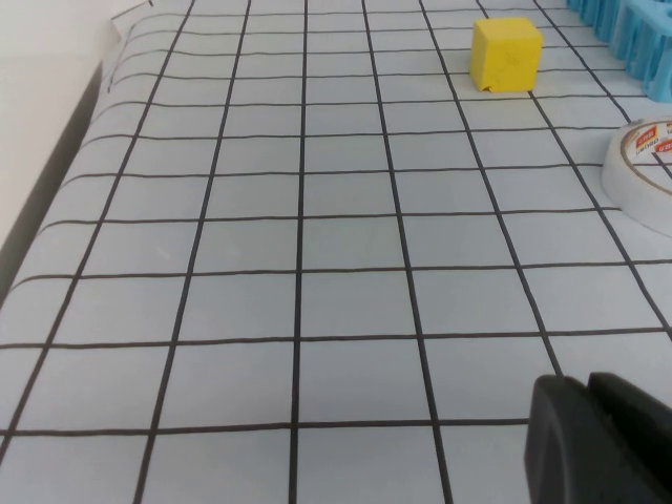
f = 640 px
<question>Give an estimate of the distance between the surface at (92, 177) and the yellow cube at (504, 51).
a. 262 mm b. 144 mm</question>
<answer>a. 262 mm</answer>
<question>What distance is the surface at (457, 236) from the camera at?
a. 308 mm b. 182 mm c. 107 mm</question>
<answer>a. 308 mm</answer>
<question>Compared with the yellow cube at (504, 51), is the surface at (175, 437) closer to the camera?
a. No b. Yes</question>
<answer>b. Yes</answer>
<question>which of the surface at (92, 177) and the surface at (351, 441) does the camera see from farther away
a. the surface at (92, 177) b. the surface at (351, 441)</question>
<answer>a. the surface at (92, 177)</answer>
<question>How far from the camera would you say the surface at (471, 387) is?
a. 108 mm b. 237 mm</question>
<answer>b. 237 mm</answer>
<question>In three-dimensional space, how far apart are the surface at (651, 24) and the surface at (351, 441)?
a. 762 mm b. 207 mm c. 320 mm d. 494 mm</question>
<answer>c. 320 mm</answer>
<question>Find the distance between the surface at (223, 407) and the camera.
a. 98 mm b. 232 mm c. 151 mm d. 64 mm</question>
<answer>b. 232 mm</answer>
